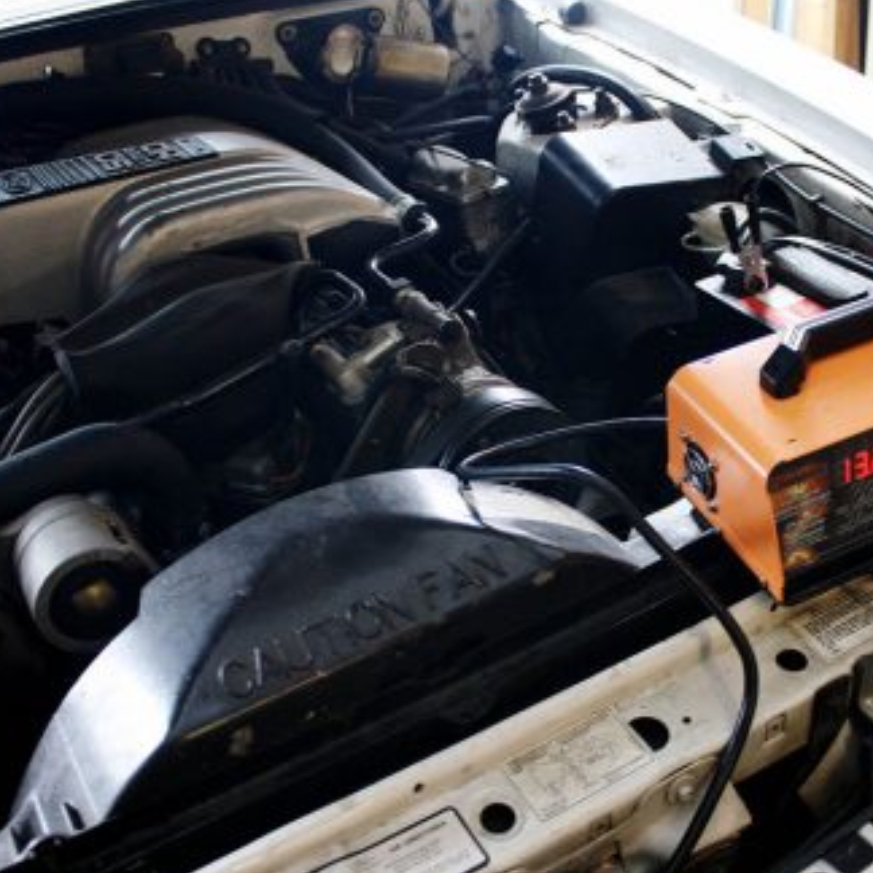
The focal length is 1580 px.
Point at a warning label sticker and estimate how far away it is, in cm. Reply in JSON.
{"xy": [577, 763], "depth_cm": 96.0}
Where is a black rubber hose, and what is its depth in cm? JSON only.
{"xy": [594, 82], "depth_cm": 160.9}
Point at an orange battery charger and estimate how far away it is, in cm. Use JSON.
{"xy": [868, 435], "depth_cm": 100.0}
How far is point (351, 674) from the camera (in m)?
0.952
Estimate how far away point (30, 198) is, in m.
1.310
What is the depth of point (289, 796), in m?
0.940
